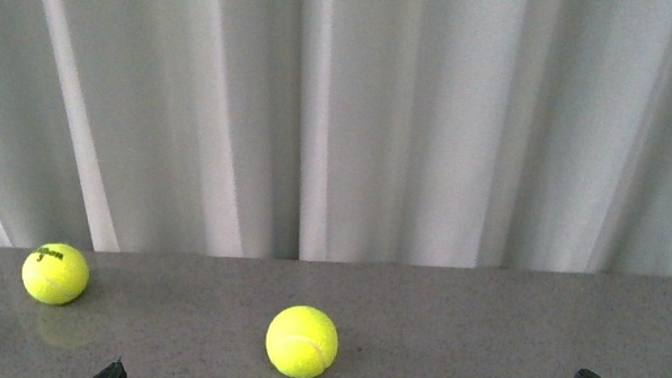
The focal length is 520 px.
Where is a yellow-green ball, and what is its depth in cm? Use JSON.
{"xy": [54, 271], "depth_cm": 56.0}
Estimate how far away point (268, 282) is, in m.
0.64
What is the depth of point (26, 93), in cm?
62.1
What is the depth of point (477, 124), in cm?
58.4
